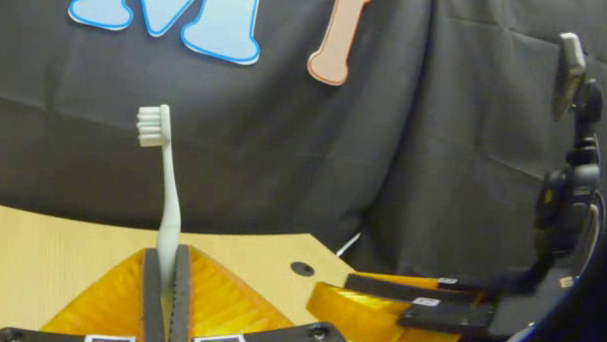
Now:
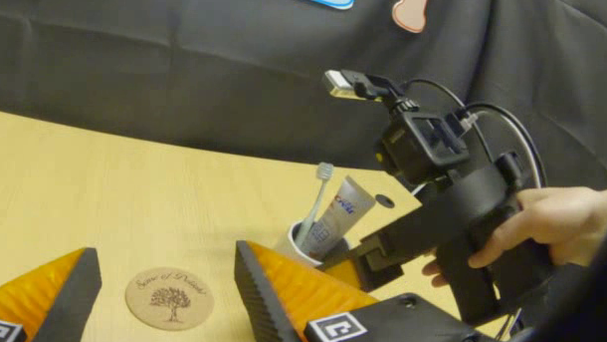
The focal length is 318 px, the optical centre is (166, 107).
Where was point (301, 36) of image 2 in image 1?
[196, 97]
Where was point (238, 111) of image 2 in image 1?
[125, 179]
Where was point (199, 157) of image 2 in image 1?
[73, 232]
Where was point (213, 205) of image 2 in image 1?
[75, 291]
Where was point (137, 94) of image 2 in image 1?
[13, 158]
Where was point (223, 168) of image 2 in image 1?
[99, 245]
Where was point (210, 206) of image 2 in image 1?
[71, 293]
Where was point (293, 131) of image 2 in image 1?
[191, 199]
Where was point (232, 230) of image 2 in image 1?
hidden
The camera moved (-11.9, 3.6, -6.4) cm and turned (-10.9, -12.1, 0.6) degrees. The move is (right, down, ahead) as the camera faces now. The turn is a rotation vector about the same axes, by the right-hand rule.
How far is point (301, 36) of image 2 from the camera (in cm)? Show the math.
Same point in image 1: (196, 97)
Lens distortion: too large to triangulate
Estimated depth ≈ 70.0 cm
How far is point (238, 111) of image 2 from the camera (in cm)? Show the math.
Same point in image 1: (125, 179)
Lens distortion: too large to triangulate
Estimated depth ≈ 76.5 cm
